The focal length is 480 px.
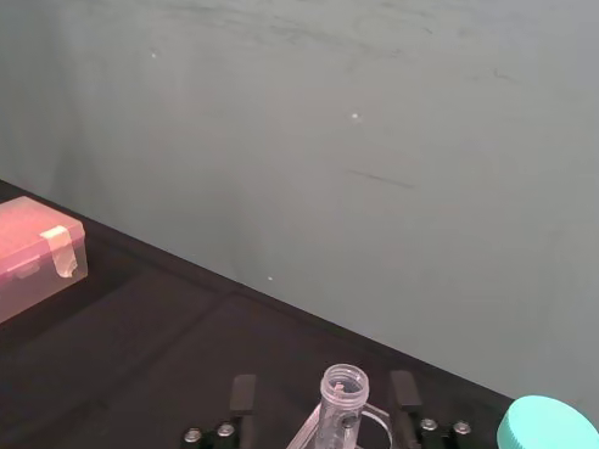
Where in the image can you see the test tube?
(342,409)

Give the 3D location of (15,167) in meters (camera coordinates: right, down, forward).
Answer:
(-0.723, -0.146, 1.215)

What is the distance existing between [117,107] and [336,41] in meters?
0.488

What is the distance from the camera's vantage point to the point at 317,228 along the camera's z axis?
0.821 m

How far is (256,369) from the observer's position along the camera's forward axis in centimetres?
34.8

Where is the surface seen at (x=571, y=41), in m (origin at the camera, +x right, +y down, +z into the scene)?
(0.308, -0.207, 0.536)

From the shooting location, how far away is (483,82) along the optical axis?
59.9 cm

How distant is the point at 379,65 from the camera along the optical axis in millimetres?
654

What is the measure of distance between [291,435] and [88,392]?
0.139m

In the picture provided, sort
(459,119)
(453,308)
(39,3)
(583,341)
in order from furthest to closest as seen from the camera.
(39,3) → (453,308) → (583,341) → (459,119)

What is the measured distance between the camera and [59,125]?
1053 mm

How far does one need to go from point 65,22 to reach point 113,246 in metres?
0.662

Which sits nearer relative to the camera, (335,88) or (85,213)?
(335,88)

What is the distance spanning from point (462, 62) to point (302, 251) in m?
0.413

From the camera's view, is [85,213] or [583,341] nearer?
[583,341]

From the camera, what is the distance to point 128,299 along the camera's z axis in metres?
0.403

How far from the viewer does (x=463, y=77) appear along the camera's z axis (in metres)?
0.608

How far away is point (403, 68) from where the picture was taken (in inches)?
25.23
